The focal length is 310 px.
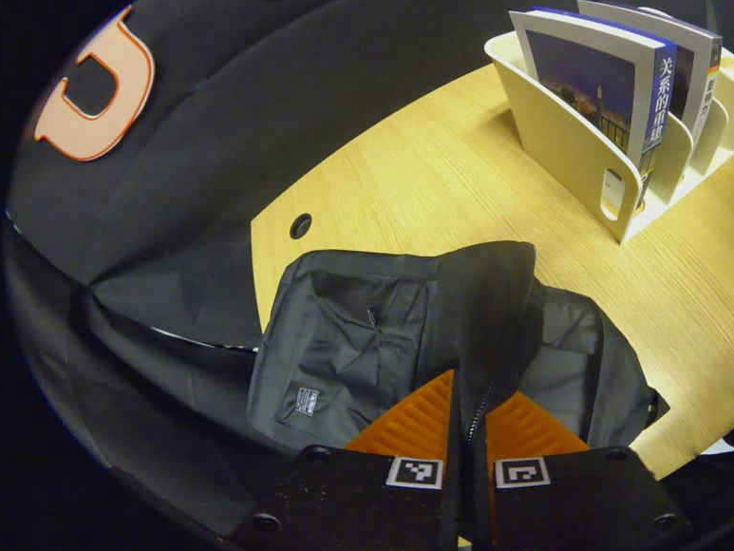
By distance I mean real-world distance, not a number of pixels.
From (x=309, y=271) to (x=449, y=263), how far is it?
179mm

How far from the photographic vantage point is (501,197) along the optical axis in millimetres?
352

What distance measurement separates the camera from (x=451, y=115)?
455 millimetres

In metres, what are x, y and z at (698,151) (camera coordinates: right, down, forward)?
(0.384, -0.172, 0.166)

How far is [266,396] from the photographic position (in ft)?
1.09

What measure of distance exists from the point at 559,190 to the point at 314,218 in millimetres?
414

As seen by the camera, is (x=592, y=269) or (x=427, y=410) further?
(x=592, y=269)

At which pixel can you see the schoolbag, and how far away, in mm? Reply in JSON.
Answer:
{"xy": [382, 340], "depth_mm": 312}

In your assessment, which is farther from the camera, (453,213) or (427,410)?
(453,213)

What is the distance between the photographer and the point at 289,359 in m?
0.34

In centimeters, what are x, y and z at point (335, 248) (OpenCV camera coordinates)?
(-5.2, -4.8, 48.9)

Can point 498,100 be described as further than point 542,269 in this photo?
Yes

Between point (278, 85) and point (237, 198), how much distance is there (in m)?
0.29

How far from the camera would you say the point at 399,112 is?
0.53 m

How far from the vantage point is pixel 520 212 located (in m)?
0.33

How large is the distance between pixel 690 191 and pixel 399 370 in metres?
0.43

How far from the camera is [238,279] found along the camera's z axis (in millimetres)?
852

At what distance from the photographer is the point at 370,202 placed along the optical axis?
1.577 ft
